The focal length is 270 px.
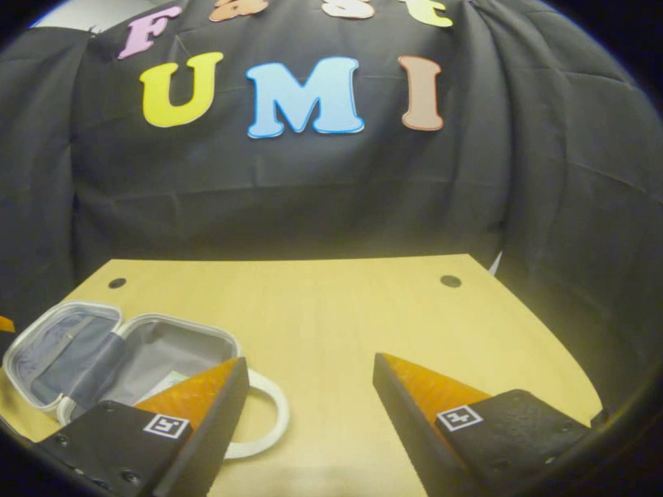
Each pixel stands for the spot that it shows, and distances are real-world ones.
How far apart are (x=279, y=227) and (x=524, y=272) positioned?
0.837 metres

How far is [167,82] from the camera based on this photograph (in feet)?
1.778

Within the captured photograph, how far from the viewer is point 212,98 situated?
23.60 inches

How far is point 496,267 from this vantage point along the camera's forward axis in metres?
0.814

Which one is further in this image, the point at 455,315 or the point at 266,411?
the point at 455,315

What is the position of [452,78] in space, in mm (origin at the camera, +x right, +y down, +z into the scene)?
(417, -627, 594)

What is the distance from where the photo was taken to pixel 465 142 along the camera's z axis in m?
0.683

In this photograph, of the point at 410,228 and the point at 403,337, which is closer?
the point at 403,337

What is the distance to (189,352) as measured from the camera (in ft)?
1.104

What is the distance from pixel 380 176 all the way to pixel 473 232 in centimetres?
40.7

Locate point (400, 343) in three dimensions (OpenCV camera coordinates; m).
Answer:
(0.120, 0.182, 0.400)

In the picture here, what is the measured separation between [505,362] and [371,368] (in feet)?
0.808

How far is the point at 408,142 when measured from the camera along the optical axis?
69.4cm

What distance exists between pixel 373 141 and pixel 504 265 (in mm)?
656

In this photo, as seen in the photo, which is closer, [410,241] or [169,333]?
[169,333]

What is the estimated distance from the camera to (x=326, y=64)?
1.891 feet

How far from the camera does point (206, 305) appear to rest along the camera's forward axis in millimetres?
473

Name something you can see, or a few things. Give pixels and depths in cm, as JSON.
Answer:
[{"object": "pale skin care tube", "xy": [167, 378], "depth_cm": 28.5}, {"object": "suitcase", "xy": [119, 350], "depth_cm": 26.3}]
